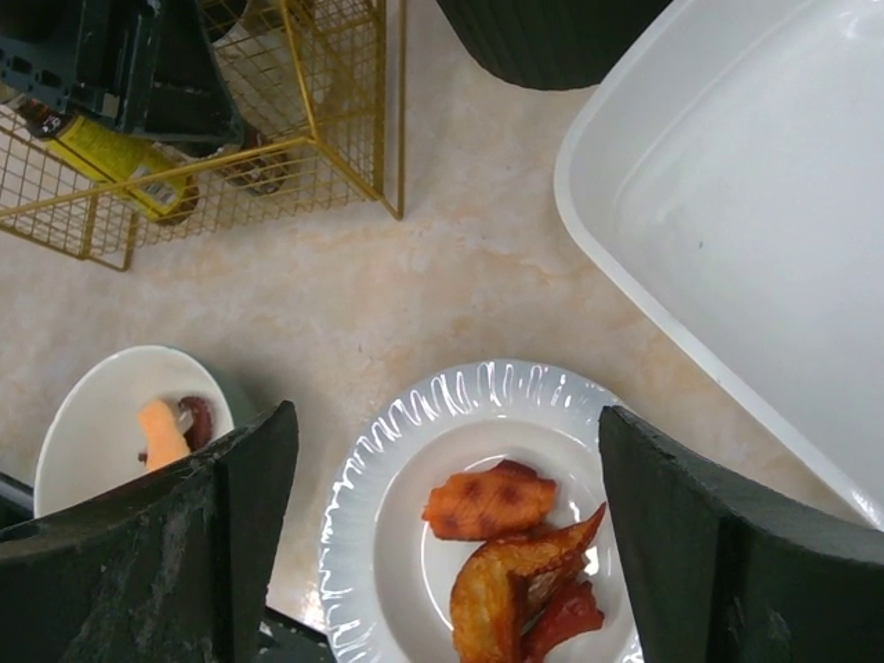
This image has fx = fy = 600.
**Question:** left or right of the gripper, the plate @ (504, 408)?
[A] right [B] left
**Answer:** [A] right

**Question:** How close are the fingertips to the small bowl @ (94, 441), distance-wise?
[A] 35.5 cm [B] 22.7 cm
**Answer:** [A] 35.5 cm

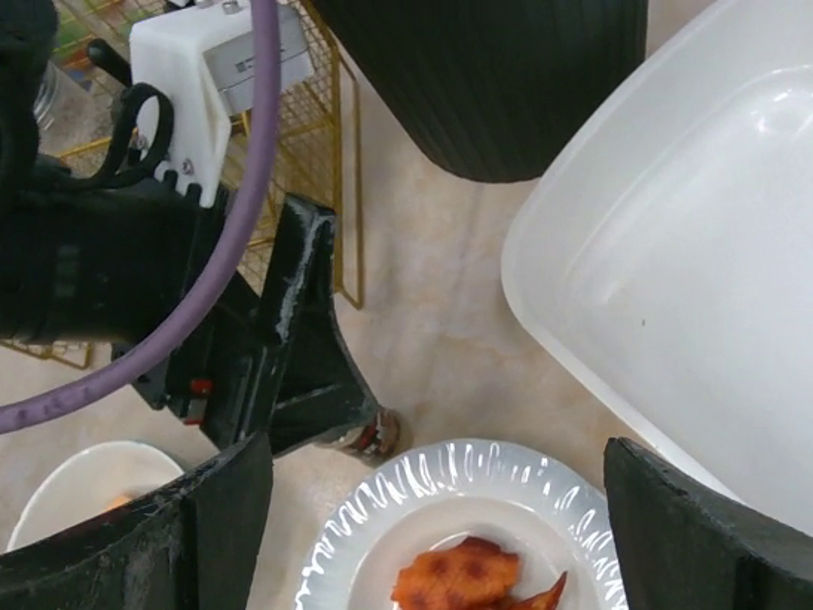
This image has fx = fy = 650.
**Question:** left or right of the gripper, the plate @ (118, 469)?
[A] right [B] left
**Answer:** [B] left

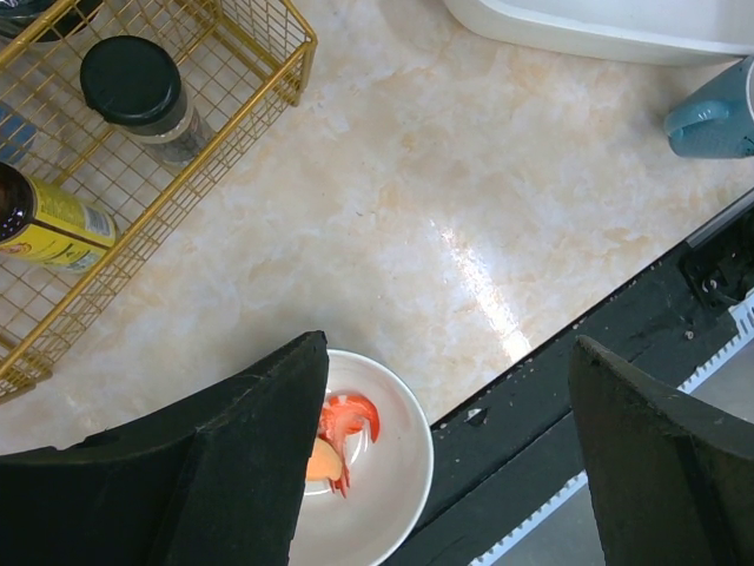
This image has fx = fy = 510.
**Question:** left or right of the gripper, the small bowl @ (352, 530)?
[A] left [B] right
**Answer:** [A] left

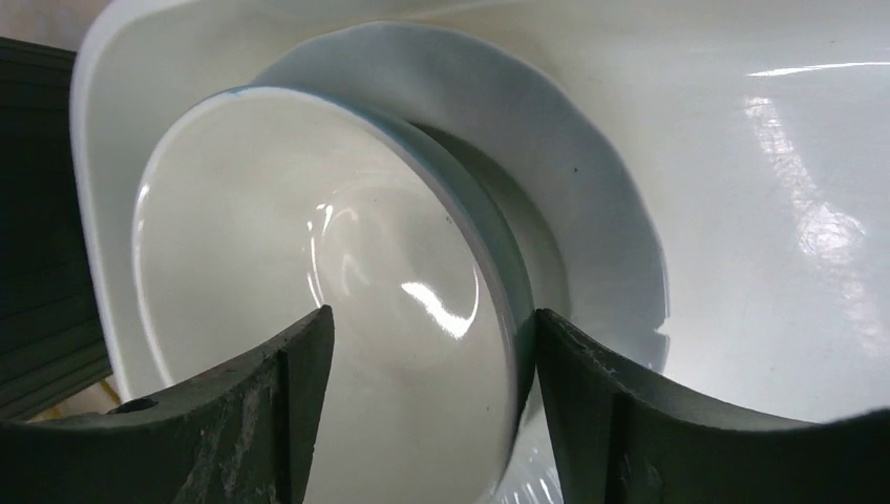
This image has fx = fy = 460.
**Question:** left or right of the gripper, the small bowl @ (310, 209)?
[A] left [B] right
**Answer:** [A] left

